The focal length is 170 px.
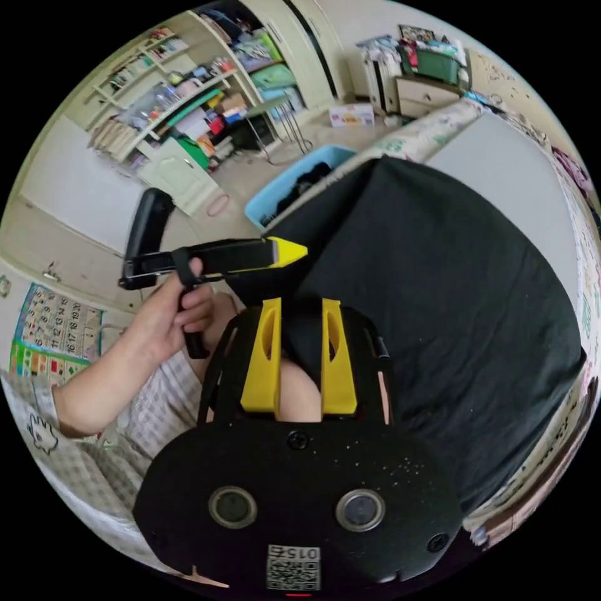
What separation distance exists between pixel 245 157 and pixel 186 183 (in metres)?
0.83

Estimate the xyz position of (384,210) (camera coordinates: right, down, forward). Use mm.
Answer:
(137, -151, 231)

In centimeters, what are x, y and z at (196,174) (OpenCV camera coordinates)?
(-106.8, -138.2, 134.3)

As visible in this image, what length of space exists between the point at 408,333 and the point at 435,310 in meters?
0.05

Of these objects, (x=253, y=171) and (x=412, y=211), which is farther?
(x=253, y=171)

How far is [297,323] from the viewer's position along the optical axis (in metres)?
0.22

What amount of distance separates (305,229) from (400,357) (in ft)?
0.80

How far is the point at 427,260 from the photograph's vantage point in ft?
0.63

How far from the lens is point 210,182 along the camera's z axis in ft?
4.92

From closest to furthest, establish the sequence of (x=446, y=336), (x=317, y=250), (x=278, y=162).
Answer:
(x=446, y=336)
(x=317, y=250)
(x=278, y=162)

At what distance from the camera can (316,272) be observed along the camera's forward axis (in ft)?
0.76

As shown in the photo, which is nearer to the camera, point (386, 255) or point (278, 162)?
point (386, 255)

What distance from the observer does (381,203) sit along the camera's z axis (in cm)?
23.6

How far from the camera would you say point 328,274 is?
22.9 cm

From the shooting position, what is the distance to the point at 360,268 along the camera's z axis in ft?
0.72

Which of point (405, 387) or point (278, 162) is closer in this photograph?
point (405, 387)

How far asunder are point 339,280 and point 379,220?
118 millimetres

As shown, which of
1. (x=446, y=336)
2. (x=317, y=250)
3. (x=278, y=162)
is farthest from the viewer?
(x=278, y=162)

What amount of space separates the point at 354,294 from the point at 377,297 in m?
0.03

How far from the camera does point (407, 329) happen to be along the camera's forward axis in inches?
7.36

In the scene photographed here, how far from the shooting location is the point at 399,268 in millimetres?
205

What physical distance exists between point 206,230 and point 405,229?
177.3 centimetres

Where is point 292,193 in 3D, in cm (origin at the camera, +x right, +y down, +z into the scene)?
(-3.1, -62.3, 84.5)
